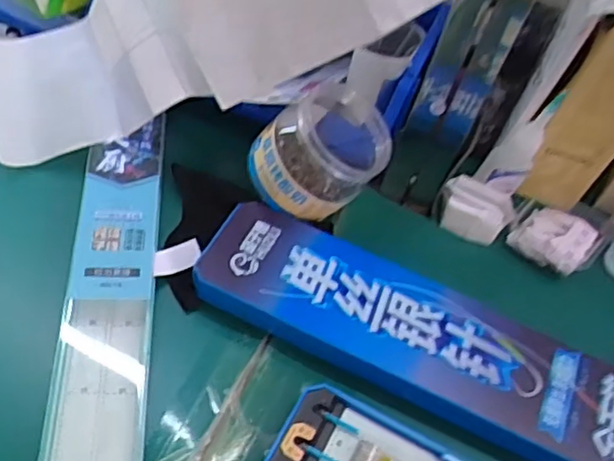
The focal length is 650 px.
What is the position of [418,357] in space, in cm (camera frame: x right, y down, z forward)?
(7.2, 8.4, 43.2)

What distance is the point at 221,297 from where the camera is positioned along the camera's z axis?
0.438 meters

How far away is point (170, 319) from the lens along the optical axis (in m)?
0.445

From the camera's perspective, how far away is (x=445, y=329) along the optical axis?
0.451 metres

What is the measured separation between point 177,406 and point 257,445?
5.6 centimetres

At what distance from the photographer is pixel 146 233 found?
1.499 feet

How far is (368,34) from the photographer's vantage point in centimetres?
43.1

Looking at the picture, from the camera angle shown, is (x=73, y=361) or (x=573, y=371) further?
(x=573, y=371)

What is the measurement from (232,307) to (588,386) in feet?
0.791

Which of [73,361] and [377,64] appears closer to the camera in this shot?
[73,361]

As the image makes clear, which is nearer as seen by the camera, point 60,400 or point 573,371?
point 60,400

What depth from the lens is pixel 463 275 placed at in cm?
55.7

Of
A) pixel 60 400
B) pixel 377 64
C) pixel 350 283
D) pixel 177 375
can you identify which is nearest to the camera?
pixel 60 400

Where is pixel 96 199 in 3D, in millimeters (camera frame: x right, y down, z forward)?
(-155, -22, 472)

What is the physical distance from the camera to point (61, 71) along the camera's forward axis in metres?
0.531

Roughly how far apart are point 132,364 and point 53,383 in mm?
50

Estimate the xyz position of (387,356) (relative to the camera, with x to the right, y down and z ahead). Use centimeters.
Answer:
(5.2, 8.4, 43.0)

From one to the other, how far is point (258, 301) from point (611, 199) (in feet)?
1.117

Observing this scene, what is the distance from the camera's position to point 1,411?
0.357m

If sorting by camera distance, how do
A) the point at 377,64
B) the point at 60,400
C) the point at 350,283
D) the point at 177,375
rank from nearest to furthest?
1. the point at 60,400
2. the point at 177,375
3. the point at 350,283
4. the point at 377,64

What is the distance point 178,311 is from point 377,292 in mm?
139

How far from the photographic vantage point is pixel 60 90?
524 mm

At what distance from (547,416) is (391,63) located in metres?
0.291
